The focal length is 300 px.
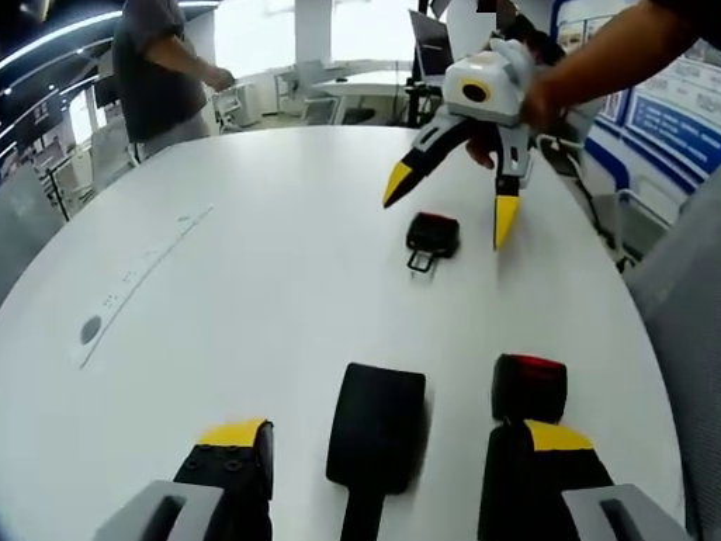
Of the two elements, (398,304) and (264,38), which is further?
(264,38)

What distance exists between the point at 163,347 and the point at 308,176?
33.5cm

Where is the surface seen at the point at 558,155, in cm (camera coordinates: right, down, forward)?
(119.4, -72.9, 142.9)

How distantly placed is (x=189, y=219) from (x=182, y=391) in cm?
28.2

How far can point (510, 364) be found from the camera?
167 millimetres

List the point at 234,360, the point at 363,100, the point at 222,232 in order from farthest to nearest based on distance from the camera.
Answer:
the point at 363,100
the point at 222,232
the point at 234,360

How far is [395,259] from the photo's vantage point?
29.2 cm

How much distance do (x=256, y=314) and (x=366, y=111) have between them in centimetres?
249.6

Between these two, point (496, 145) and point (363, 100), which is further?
point (363, 100)

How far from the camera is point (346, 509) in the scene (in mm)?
126

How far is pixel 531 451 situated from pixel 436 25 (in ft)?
3.41

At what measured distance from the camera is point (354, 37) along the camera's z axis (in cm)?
313.5

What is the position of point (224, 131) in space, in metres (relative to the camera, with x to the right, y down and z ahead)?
(-1.755, -1.747, 3.180)

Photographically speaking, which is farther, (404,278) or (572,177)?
(572,177)

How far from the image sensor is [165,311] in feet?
0.83

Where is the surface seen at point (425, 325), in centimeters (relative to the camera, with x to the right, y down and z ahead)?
(5.1, 4.4, 23.0)

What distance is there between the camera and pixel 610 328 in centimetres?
20.6

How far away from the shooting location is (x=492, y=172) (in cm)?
45.7

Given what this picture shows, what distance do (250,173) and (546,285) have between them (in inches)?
19.22

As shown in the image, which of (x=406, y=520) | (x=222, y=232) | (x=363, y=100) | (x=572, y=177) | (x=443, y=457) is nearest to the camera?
(x=406, y=520)

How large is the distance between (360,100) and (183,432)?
2540mm

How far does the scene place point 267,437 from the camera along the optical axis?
0.09 metres

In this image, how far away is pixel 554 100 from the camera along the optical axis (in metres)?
0.23
